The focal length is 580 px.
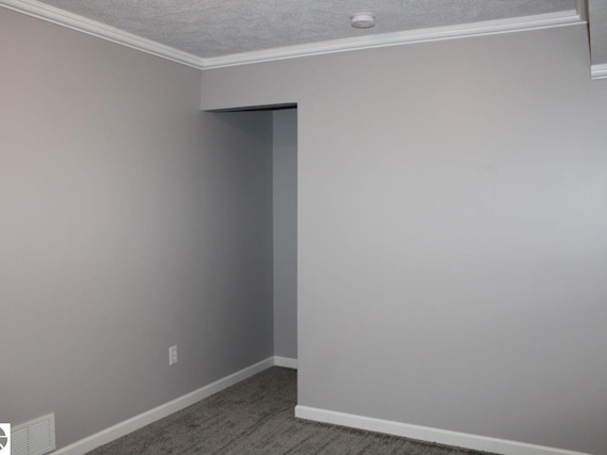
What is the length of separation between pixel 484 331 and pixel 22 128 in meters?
2.63

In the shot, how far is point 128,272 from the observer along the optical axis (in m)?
3.53

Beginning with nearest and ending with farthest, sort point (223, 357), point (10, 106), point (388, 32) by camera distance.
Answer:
point (10, 106), point (388, 32), point (223, 357)

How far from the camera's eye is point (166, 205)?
3.80m

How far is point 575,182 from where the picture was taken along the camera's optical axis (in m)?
3.00

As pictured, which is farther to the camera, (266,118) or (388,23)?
(266,118)

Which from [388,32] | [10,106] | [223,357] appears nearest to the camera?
[10,106]

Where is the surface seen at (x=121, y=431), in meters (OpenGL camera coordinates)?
(-1.07, -1.20, -3.47)

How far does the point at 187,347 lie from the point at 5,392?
1.32 m

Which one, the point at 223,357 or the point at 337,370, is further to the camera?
the point at 223,357

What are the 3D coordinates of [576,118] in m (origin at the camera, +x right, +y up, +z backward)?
(1.41, 0.56, -2.99)

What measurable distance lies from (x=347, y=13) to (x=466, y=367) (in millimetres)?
2039

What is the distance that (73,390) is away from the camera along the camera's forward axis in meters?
3.18

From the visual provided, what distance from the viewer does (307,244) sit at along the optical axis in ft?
12.2

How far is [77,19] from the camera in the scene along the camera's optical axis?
3093mm

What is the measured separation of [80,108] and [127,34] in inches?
21.4

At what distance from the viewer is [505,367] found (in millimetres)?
3186

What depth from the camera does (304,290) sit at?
375 centimetres

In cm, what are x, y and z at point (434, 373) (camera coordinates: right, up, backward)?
(76, -85, -338)

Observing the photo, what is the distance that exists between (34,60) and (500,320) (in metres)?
2.78

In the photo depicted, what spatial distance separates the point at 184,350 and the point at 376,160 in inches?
71.3

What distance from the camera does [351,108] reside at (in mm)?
3549

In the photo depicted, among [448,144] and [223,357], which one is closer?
[448,144]
